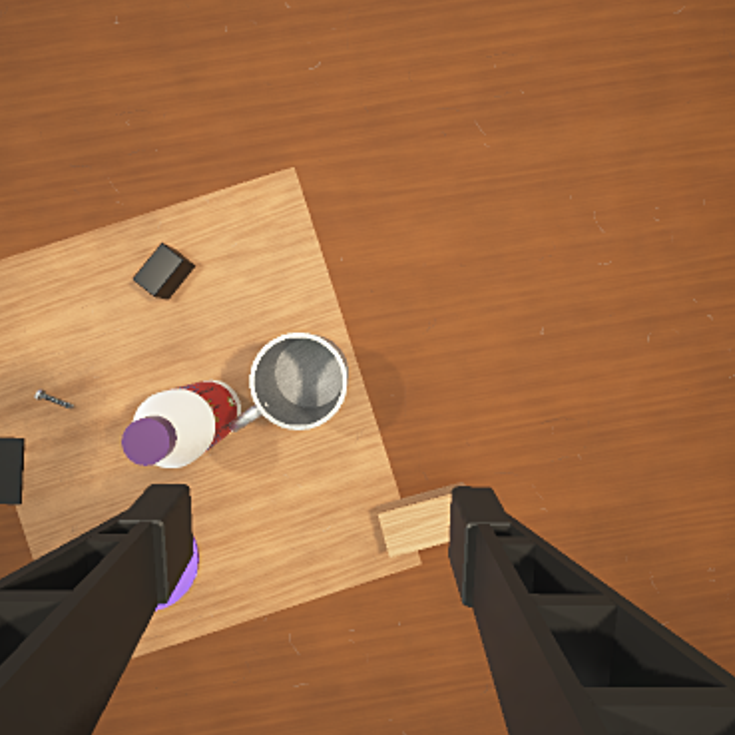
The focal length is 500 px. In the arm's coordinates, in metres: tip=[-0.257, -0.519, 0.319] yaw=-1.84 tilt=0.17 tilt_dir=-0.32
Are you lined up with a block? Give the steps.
Block: pixel (417, 520)
Going straight down, the gripper lands at: (345, 388)
Gap right in the image ≈ 0.064 m
Gap up in the image ≈ -0.114 m
Image right, in the arm's axes = (cos(yaw), sin(yaw)) = (cos(-1.84), sin(-1.84)) = (-0.266, -0.964)
Image up, in the arm's axes = (-sin(yaw), cos(yaw)) = (0.964, -0.266)
Move = gap right * image right + gap up * image up = 0.064 * (-0.266, -0.964) + (-0.114) * (0.964, -0.266) = (-0.127, -0.031) m
Goal = tip + move = (-0.257, -0.519) + (-0.127, -0.031) = (-0.384, -0.550) m
Distance to move = sqrt((-0.127)^2 + (-0.031)^2) = 0.131 m
Lined up (within 0.02 m)? 0.131 >= 0.02, so no
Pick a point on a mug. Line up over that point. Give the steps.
Mug: pixel (297, 383)
Going straight down, the gripper lands at: (345, 388)
Gap right in the image ≈ -0.043 m
Gap up in the image ≈ 0.005 m
Image right, in the arm's axes = (cos(yaw), sin(yaw)) = (cos(-1.84), sin(-1.84)) = (-0.266, -0.964)
Image up, in the arm's axes = (-sin(yaw), cos(yaw)) = (0.964, -0.266)
Move = gap right * image right + gap up * image up = -0.043 * (-0.266, -0.964) + 0.005 * (0.964, -0.266) = (0.016, 0.040) m
Goal = tip + move = (-0.257, -0.519) + (0.016, 0.040) = (-0.241, -0.479) m
Distance to move = sqrt(0.016^2 + 0.040^2) = 0.043 m
Lined up before moving (within 0.02 m)? 0.043 >= 0.02, so no
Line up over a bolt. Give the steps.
Bolt: pixel (52, 399)
Going straight down, the gripper lands at: (345, 388)
Gap right in the image ≈ -0.262 m
Gap up in the image ≈ -0.011 m
Image right, in the arm's axes = (cos(yaw), sin(yaw)) = (cos(-1.84), sin(-1.84)) = (-0.266, -0.964)
Image up, in the arm's axes = (-sin(yaw), cos(yaw)) = (0.964, -0.266)
Move = gap right * image right + gap up * image up = -0.262 * (-0.266, -0.964) + (-0.011) * (0.964, -0.266) = (0.059, 0.255) m
Goal = tip + move = (-0.257, -0.519) + (0.059, 0.255) = (-0.198, -0.264) m
Distance to move = sqrt(0.059^2 + 0.255^2) = 0.262 m
Lined up before moving (within 0.02 m)? 0.262 >= 0.02, so no
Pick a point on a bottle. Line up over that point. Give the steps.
Bottle: pixel (180, 425)
Going straight down, the gripper lands at: (345, 388)
Gap right in the image ≈ -0.108 m
Gap up in the image ≈ -0.014 m
Image right, in the arm's axes = (cos(yaw), sin(yaw)) = (cos(-1.84), sin(-1.84)) = (-0.266, -0.964)
Image up, in the arm's axes = (-sin(yaw), cos(yaw)) = (0.964, -0.266)
Move = gap right * image right + gap up * image up = -0.108 * (-0.266, -0.964) + (-0.014) * (0.964, -0.266) = (0.015, 0.108) m
Goal = tip + move = (-0.257, -0.519) + (0.015, 0.108) = (-0.242, -0.411) m
Distance to move = sqrt(0.015^2 + 0.108^2) = 0.109 m
Lined up before moving (within 0.02 m)? 0.109 >= 0.02, so no
